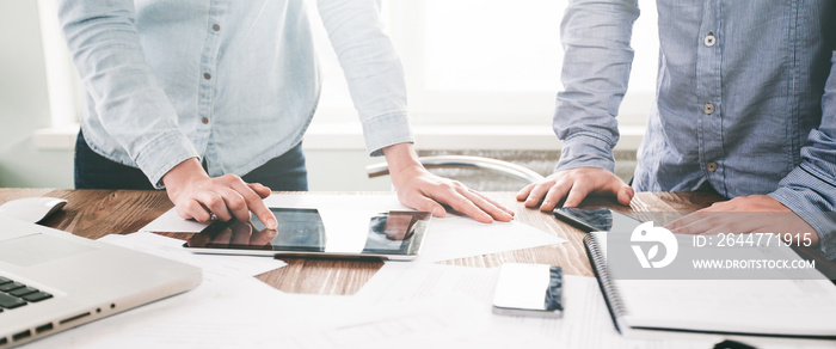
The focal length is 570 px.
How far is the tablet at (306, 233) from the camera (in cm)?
74.6
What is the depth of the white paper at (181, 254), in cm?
68.8
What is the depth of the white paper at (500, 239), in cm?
77.4
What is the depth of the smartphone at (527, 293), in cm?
56.5
